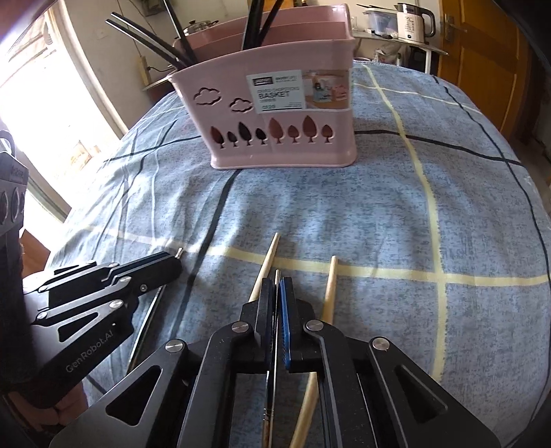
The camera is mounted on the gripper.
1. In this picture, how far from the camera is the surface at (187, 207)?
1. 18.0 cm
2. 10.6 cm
1. 18.0 cm
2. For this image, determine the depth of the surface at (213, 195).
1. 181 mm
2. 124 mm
1. 181 mm
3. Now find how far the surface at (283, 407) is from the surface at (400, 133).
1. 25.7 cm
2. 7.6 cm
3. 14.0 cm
1. 25.7 cm
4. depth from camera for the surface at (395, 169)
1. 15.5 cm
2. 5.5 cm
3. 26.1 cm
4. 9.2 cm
1. 15.5 cm
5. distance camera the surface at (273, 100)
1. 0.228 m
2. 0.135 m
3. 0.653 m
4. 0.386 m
2. 0.135 m
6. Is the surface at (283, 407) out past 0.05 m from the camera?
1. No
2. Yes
2. Yes
